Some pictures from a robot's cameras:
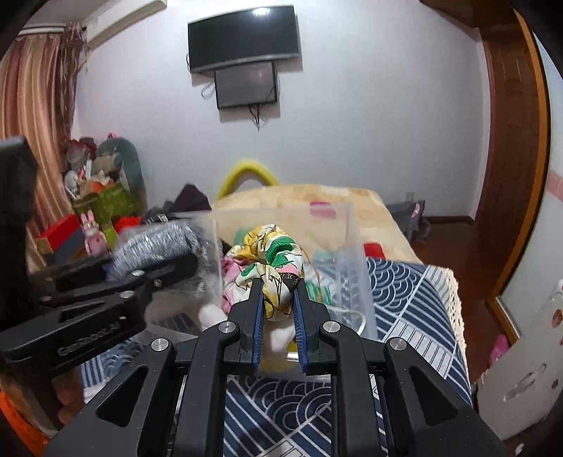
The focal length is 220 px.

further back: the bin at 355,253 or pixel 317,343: the bin at 355,253
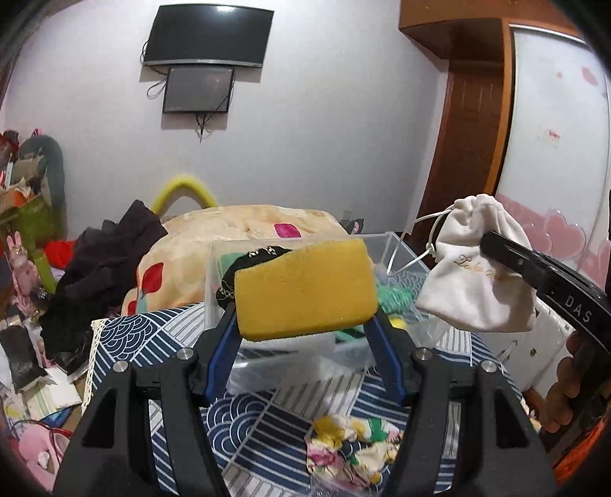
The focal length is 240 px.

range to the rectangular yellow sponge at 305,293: 10 cm
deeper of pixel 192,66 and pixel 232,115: pixel 232,115
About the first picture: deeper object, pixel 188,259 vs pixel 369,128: pixel 369,128
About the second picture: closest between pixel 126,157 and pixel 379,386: pixel 379,386
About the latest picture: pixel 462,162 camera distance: 163 cm
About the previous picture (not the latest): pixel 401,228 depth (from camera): 136 cm
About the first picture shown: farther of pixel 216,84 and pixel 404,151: pixel 404,151
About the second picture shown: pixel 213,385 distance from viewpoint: 7 cm
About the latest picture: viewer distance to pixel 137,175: 114 cm
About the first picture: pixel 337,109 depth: 123 cm
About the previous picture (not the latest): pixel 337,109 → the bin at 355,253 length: 140 cm
